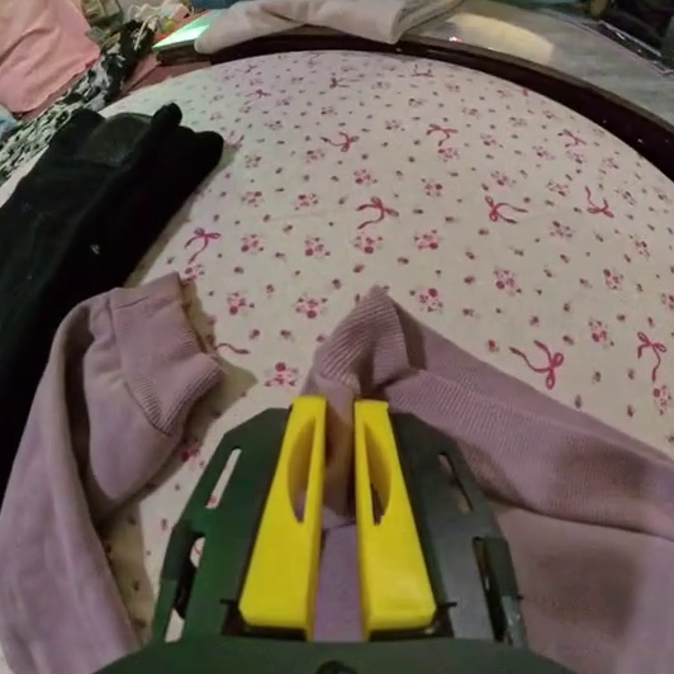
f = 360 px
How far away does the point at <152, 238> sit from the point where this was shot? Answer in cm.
25.5 cm.

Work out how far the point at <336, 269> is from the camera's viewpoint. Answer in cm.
22.1 cm.

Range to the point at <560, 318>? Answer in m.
0.190 m.

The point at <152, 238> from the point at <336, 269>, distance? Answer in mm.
150 mm.

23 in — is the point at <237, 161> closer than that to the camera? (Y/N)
Y.

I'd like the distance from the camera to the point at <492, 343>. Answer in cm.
18.9 cm.

